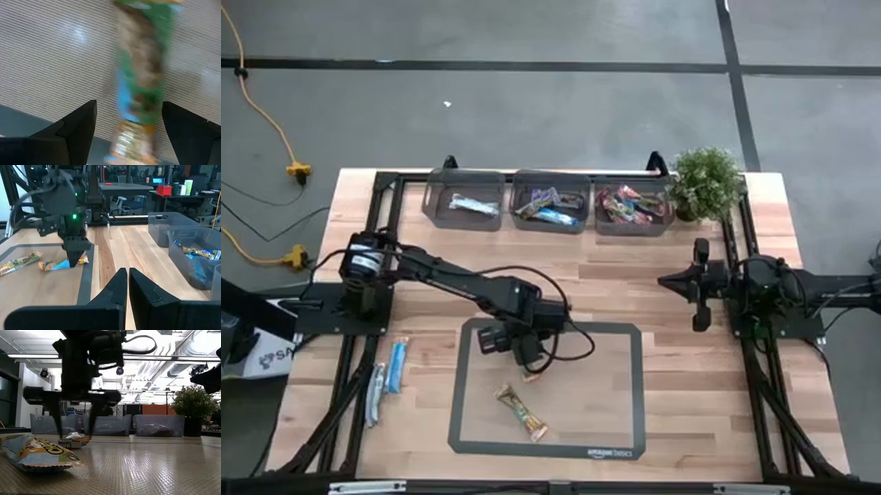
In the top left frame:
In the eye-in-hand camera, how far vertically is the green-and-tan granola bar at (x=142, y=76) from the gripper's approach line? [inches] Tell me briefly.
Roughly 0.9 in up.
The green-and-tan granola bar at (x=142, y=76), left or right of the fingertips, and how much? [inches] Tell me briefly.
Estimate: 0.2 in to the right.
